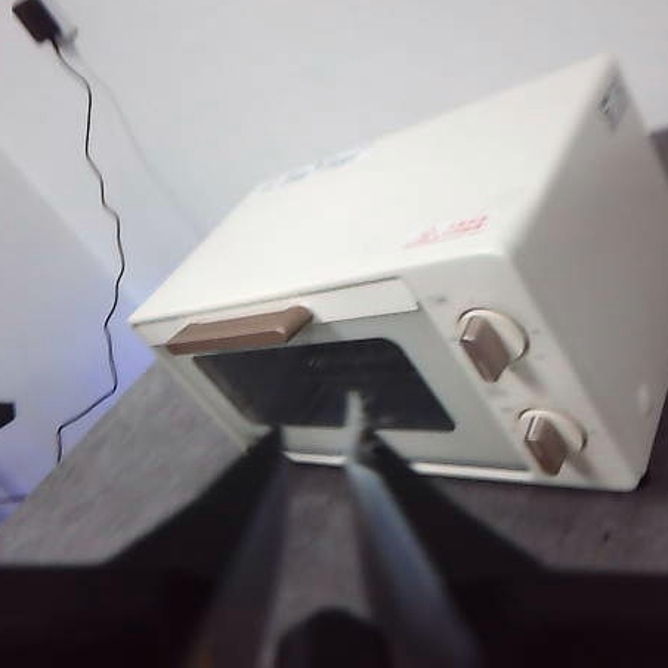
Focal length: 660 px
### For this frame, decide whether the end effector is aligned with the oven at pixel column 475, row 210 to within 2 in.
No

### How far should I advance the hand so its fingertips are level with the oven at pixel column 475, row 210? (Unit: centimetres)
Roughly 22.1 cm.

